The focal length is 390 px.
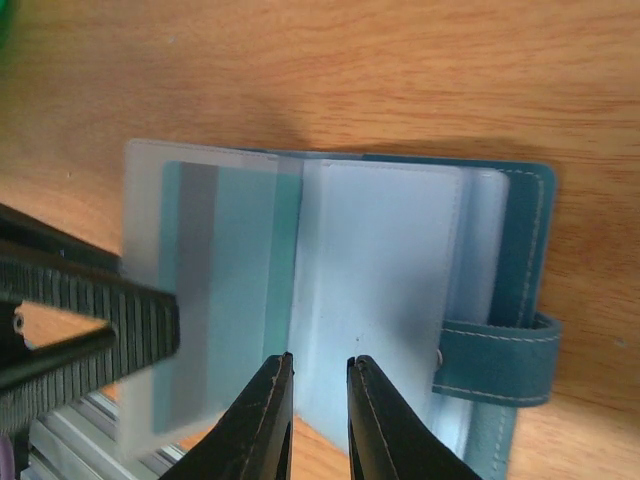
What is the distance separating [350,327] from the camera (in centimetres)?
12.4

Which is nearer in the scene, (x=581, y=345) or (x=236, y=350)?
(x=581, y=345)

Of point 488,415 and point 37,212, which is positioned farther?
point 37,212

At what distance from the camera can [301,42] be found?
14.8 centimetres

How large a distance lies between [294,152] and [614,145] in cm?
10.0

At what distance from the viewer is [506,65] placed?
0.372ft

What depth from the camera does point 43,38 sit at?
0.245 meters

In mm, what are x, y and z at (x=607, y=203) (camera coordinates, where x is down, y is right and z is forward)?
(-9, 77, 103)

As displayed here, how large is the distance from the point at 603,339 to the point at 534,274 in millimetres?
25

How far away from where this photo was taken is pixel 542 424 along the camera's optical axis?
0.376ft

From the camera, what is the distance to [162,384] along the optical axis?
11.4 cm

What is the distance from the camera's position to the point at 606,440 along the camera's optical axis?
10.7cm

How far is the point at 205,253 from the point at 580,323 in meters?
0.108

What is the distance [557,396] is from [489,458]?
1.11 inches

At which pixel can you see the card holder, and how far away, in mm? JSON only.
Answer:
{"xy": [500, 290], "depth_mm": 112}

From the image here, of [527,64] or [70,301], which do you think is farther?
[527,64]

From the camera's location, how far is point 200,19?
0.175 metres

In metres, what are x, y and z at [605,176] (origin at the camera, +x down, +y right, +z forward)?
(-0.016, 0.076, 0.103)
